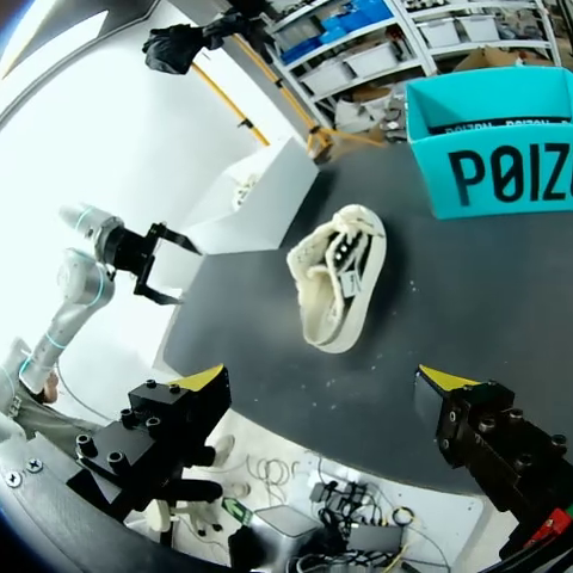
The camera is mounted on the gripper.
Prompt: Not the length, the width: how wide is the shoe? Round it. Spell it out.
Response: Five inches

